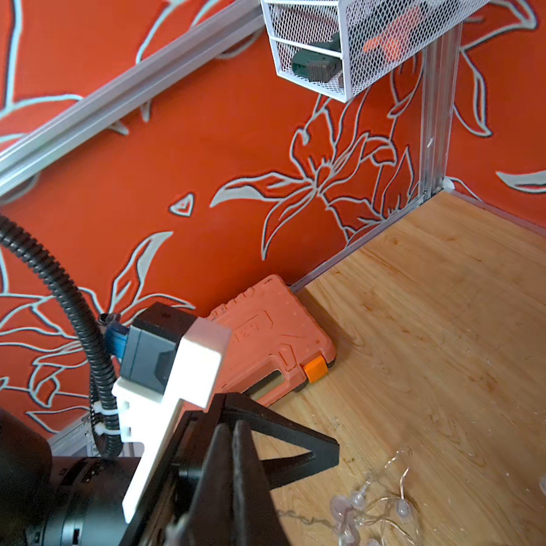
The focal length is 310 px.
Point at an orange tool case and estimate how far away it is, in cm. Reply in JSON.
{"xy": [280, 342], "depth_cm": 49.6}
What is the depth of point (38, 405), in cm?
57.1
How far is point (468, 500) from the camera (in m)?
0.346
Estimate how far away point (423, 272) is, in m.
0.535
